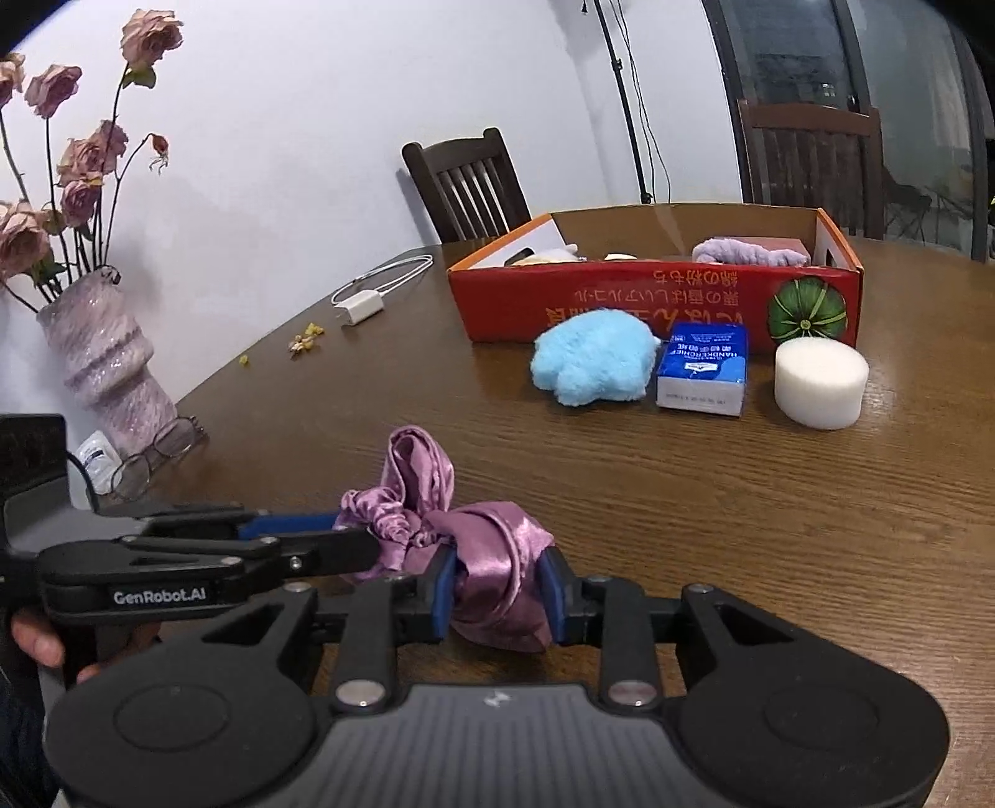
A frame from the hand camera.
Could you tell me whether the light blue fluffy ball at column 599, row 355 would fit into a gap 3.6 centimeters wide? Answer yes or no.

no

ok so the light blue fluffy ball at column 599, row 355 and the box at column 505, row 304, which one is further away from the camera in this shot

the box

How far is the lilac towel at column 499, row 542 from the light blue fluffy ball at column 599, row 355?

17.4 centimeters

